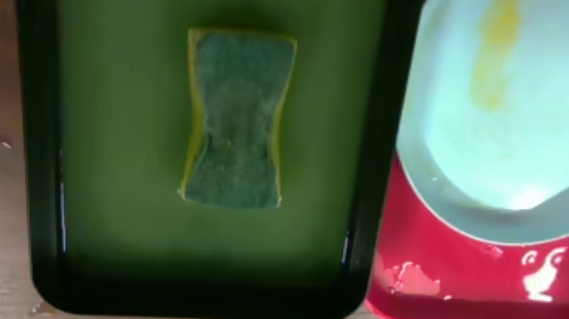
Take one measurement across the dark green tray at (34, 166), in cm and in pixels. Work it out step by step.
Actual size ≈ 19.5 cm
Opposite edges: (24, 133), (395, 133)
Size in the image = 395 − 24 = 371 px
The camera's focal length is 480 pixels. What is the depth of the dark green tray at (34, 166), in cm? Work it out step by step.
Distance = focal length × actual size ÷ size in the image = 480 × 19.5 ÷ 371 = 25.2 cm
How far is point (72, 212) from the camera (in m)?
0.281
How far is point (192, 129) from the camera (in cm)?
27.4
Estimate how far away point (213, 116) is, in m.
0.252
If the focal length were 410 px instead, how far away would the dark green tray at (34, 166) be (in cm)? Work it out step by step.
Distance = focal length × actual size ÷ size in the image = 410 × 19.5 ÷ 371 = 21.5 cm
